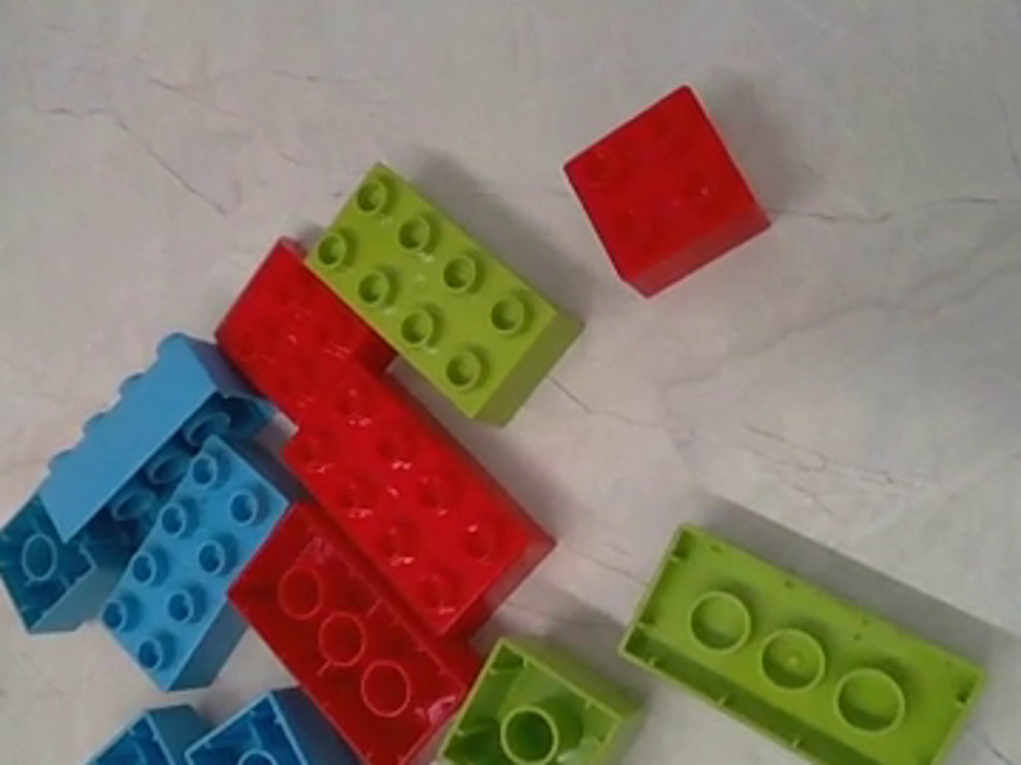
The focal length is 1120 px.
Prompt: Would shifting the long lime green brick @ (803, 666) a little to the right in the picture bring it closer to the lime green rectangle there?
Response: No

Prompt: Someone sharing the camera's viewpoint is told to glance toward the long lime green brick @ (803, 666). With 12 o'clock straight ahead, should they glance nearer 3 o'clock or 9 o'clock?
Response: 3 o'clock

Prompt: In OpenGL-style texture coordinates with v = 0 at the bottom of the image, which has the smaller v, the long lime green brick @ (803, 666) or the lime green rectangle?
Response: The long lime green brick

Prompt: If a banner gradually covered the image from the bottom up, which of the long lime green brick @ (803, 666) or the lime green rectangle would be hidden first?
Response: The long lime green brick

